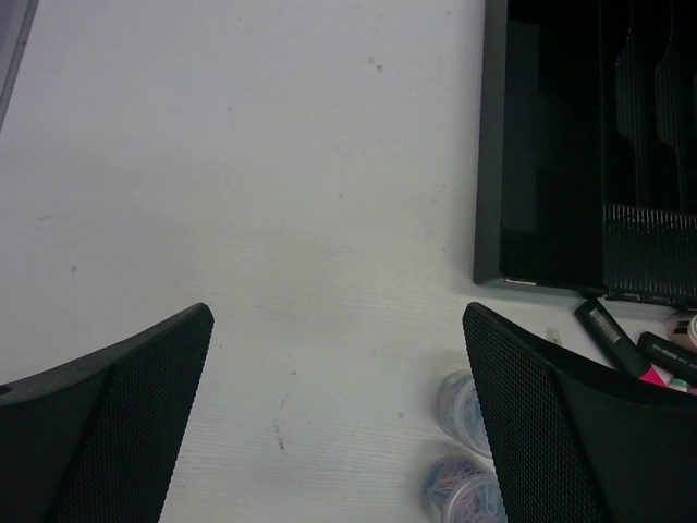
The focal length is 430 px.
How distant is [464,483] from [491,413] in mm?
208

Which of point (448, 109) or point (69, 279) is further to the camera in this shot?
point (448, 109)

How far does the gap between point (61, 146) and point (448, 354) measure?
0.364 m

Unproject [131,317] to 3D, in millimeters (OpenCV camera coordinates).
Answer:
(-176, 41, 330)

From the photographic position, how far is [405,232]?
1.211ft

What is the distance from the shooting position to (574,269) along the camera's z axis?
1.148 ft

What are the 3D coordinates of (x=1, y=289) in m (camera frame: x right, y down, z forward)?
(-0.272, 0.019, 0.322)

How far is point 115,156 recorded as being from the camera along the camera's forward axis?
0.351 meters

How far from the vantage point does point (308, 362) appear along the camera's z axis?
1.116 feet

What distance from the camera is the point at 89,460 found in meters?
0.085

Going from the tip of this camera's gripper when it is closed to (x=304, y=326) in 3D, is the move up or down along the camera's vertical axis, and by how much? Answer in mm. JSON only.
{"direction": "down", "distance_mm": 25}

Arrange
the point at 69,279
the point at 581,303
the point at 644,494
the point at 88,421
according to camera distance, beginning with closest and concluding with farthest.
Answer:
the point at 644,494 → the point at 88,421 → the point at 69,279 → the point at 581,303

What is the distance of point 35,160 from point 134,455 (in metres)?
0.344

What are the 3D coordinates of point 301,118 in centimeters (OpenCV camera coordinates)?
(-4.8, -13.0, 37.6)

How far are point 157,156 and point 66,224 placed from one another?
0.293ft

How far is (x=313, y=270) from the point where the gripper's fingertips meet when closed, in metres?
0.208

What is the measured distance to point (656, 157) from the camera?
37.7cm

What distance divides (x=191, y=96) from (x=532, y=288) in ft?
1.097

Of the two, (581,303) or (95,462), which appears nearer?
(95,462)

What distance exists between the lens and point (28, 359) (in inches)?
12.43

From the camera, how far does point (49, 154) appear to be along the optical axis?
1.130ft

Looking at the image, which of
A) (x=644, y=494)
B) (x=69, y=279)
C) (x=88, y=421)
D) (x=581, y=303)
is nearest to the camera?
(x=644, y=494)

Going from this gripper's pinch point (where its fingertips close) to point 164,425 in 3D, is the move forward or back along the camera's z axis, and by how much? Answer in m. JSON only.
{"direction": "back", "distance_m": 0.031}

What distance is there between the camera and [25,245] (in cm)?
33.0

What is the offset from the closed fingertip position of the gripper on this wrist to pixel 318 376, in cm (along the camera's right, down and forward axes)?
(-2.2, 6.5, 19.1)

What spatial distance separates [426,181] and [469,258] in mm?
79

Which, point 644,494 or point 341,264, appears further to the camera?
point 341,264
